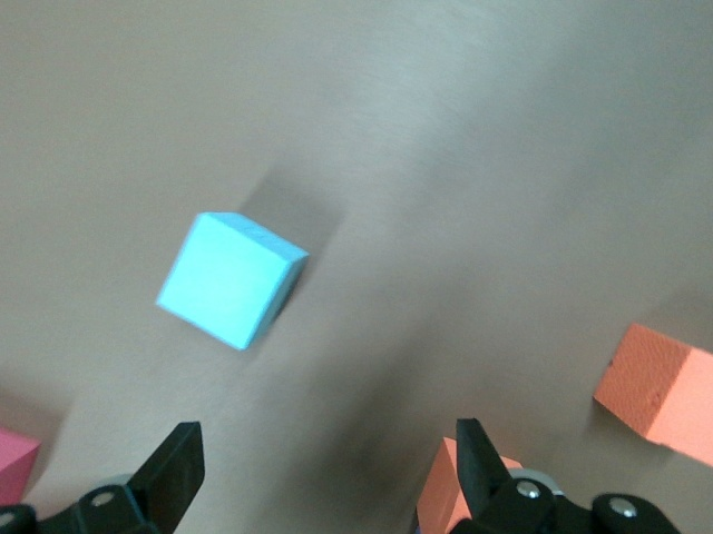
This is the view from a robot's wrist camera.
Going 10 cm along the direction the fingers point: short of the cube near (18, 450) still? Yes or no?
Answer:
Yes.
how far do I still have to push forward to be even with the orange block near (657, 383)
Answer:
Around 8.8 cm.
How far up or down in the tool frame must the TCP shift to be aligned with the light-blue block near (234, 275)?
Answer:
Up by 4.5 cm.
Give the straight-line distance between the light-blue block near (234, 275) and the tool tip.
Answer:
Around 12.2 cm.
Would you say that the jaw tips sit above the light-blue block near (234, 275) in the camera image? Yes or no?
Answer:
No.
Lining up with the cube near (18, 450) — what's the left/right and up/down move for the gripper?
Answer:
Left by 24.0 cm, then down by 9.2 cm.
